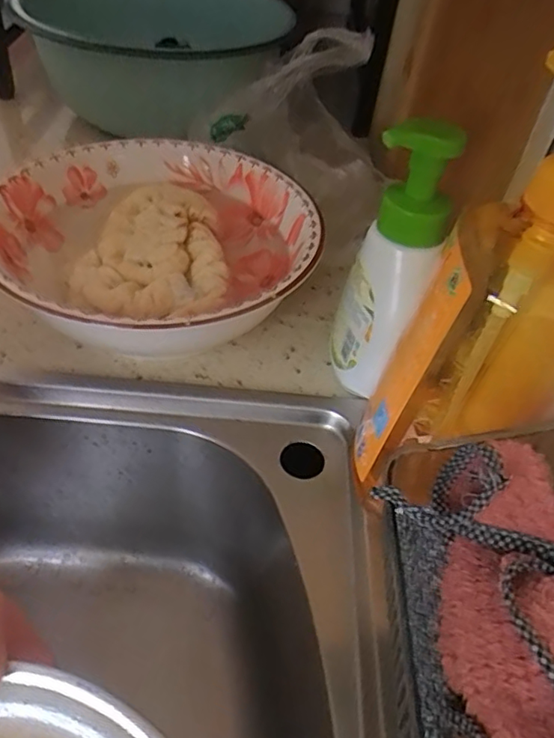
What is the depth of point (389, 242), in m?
0.362
